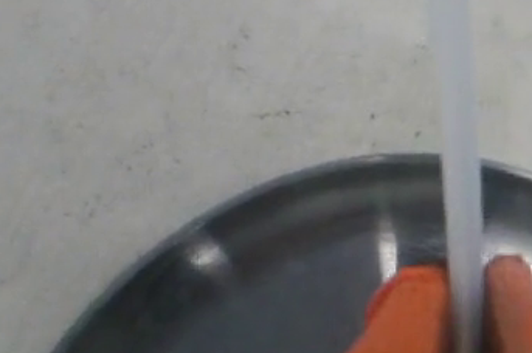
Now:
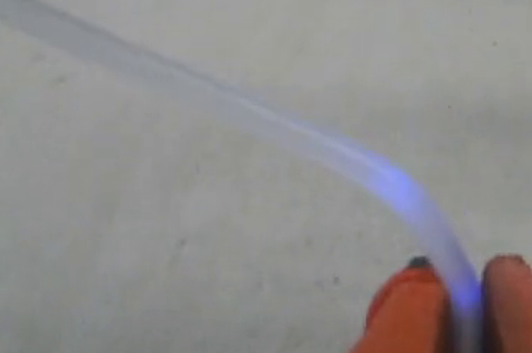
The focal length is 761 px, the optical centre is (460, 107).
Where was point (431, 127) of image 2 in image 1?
out of view
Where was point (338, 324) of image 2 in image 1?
[382, 44]
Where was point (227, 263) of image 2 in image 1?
out of view
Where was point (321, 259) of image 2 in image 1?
out of view
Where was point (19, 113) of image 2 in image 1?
out of view
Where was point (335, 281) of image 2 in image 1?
out of view
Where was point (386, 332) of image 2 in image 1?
on the gripper
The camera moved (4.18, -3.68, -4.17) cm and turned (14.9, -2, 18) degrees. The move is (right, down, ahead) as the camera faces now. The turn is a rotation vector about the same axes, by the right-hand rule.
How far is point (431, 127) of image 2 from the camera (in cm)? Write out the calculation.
Match in image 1: out of view, so can't triangulate
Depth by eye ≈ 42.4 cm
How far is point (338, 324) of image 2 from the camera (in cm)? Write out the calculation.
Match in image 1: (382, 44)
Lens distortion: small
Corrected for the turn = (382, 44) rotated by (-14.9, 2, -18) degrees = (423, 264)
Disparity in x = 423 - 338 = 85 px
Pixels from centre = 423 - 460 = -37 px
Depth = (focal length · move right - pixels from centre · move ahead) / disparity = (761 · 4.18 - (-37) · (-4.17)) / 85 = (3180.98 - 154.29) / 85 = 3026.69 / 85 = 35.6 cm
